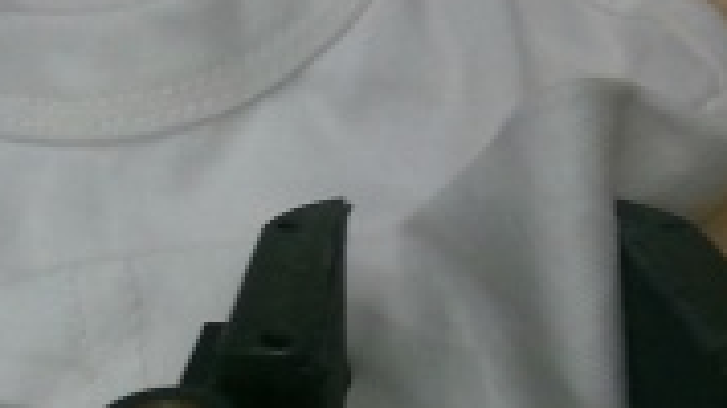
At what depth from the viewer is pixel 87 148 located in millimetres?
129

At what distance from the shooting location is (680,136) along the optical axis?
9.8 centimetres

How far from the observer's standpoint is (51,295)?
120 mm

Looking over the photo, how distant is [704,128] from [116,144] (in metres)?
0.080

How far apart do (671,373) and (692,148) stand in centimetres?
3.4

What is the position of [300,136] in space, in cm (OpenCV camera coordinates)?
(-0.9, -1.0, 12.7)

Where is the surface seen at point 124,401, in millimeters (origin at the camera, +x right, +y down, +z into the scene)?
(-19, 15, 70)

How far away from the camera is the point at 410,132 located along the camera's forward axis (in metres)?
0.117

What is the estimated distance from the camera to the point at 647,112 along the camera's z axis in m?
0.099

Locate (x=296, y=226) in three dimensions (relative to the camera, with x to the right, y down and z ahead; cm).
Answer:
(-0.7, 0.2, 9.2)

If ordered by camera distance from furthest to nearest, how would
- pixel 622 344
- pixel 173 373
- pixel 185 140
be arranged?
1. pixel 185 140
2. pixel 173 373
3. pixel 622 344

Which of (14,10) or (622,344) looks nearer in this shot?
(622,344)

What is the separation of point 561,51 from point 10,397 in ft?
0.272

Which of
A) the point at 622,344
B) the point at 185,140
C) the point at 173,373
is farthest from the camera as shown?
the point at 185,140

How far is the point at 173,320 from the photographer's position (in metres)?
0.114

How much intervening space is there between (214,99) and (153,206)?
1.9 centimetres

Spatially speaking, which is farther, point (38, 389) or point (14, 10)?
point (14, 10)

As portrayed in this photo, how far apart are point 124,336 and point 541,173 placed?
59 mm

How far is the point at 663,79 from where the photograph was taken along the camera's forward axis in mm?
105

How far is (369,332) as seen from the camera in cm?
9.0

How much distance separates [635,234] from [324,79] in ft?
0.193

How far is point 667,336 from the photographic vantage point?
7.4 centimetres
